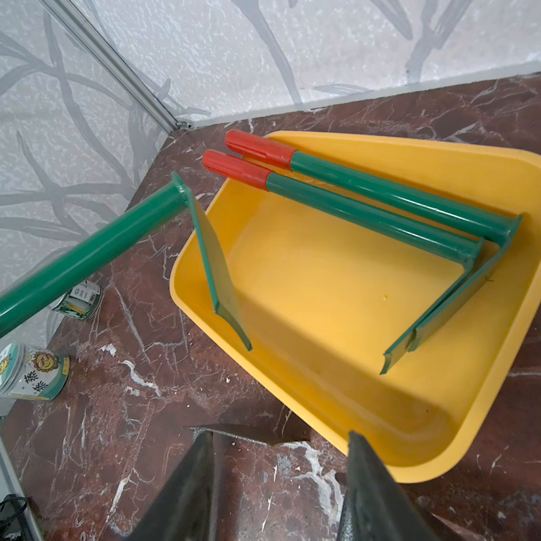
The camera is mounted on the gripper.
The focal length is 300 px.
> How far must the end effector travel sideways and vertically to aim directly at the red grip @ <274, 153>?
[A] 1 centimeter left and 4 centimeters down
[B] 1 centimeter left and 4 centimeters up
B
> Going 72 centimeters along the direction the fingers point: short of the red grip @ <274, 153> still?
[A] No
[B] Yes
A
